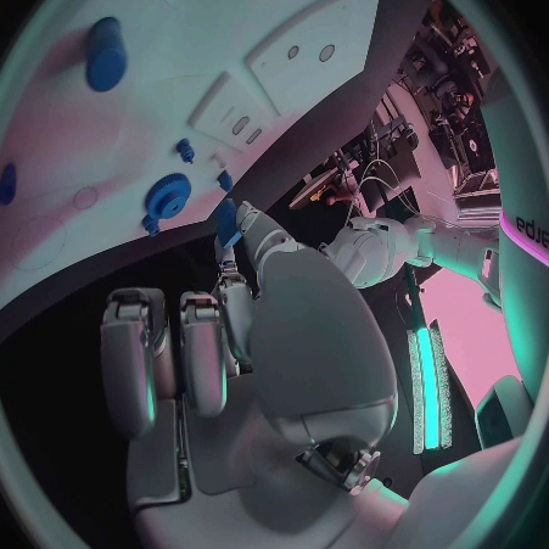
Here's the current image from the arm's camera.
(1) What is the distance between the camera and the spot at (145, 132) in centimeters?
Solution: Approximately 8.4 cm.
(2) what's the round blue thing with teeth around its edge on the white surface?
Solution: a gear
(3) So how far is the spot at (206, 223) from the gear at (167, 197) in centimeters?
Solution: The distance is about 22.4 cm.
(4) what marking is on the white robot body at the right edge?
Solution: dark lettering
(5) depth from camera for the gear at (167, 197)
[centimeters]
Solution: About 15.6 cm from the camera.
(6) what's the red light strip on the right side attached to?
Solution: the light strip is teal, not red
